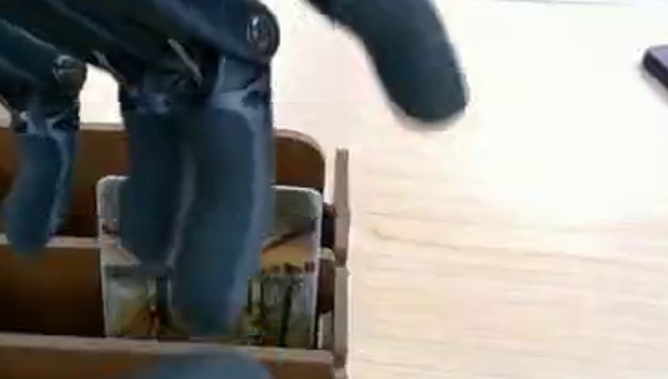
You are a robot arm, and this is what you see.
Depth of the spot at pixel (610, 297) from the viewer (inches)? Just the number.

14.0

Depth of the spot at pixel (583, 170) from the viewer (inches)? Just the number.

16.7

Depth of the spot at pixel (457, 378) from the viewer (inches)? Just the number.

12.4

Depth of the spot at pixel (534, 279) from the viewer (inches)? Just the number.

14.2

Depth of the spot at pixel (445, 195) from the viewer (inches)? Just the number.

15.9

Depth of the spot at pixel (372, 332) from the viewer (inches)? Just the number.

13.0

